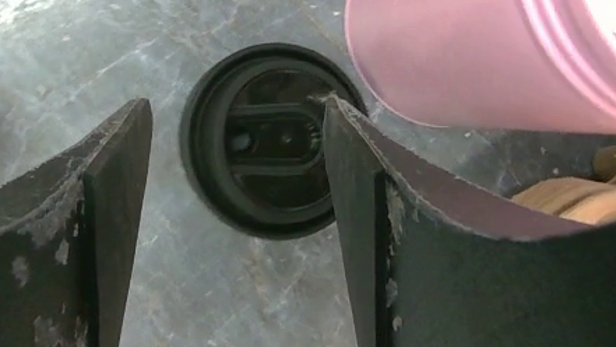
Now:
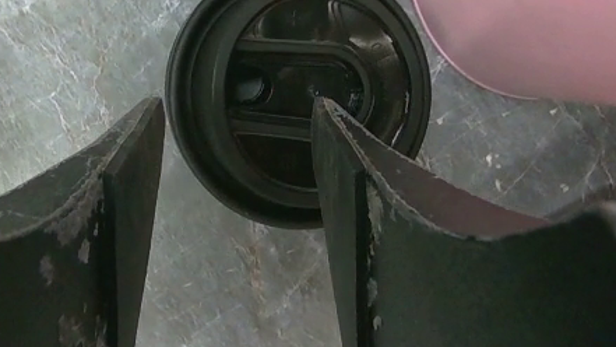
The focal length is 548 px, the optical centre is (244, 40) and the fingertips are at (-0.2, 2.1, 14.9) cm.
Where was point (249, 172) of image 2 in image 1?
[248, 203]
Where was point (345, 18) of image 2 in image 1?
[303, 84]
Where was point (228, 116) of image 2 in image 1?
[228, 163]
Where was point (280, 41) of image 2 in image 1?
[259, 106]
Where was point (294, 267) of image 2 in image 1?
[286, 272]
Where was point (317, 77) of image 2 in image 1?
[288, 128]
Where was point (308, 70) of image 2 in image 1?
[280, 124]
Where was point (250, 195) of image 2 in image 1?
[252, 219]
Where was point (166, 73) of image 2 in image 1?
[179, 136]
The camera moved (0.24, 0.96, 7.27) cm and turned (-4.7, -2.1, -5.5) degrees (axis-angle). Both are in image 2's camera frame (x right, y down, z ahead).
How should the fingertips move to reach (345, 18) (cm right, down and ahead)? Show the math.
Same point in image 1: (303, 84)
Lens distortion: small
Corrected for the turn = (303, 84) rotated by (4.7, 2.1, 5.5) degrees = (321, 46)
Disparity in y = 46 - 18 = 28 px
Pixels from centre = 46 - 40 = 6 px
Depth = (focal length * move down - pixels from centre * move ahead) / disparity = (548 * 0.96 - 6 * 7.27) / 28 = (526.08 - 43.62) / 28 = 482.46 / 28 = 17.2 cm
Right of the camera = (x - centre x) * depth / focal length = (345 - 244) * 17.2 / 548 = 3.2 cm
Down from the camera = (y - centre y) * depth / focal length = (18 - 40) * 17.2 / 548 = -0.7 cm
From the fingertips = (right, down, depth) - fingertips = (3.2, -0.7, 17.2) - (-0.2, 2.1, 14.9) = (3.4, -2.8, 2.3) cm
Would the fingertips close on that exact spot? no
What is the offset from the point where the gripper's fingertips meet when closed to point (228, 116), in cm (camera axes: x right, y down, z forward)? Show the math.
Same point in image 1: (228, 163)
Lens distortion: small
Corrected for the turn = (228, 163) rotated by (4.7, 2.1, 5.5) degrees = (239, 115)
Disparity in x = 239 - 228 = 11 px
Pixels from centre = 239 - 244 = -5 px
Depth = (focal length * move right - pixels from centre * move ahead) / disparity = (548 * 0.24 - (-5) * 7.27) / 11 = (131.52 - (-36.35)) / 11 = 167.87 / 11 = 15.3 cm
Right of the camera = (x - centre x) * depth / focal length = (228 - 244) * 15.3 / 548 = -0.4 cm
Down from the camera = (y - centre y) * depth / focal length = (116 - 40) * 15.3 / 548 = 2.1 cm
From the fingertips = (right, down, depth) - fingertips = (-0.4, 2.1, 15.3) - (-0.2, 2.1, 14.9) = (-0.2, 0.0, 0.4) cm
Would the fingertips close on that exact spot? yes
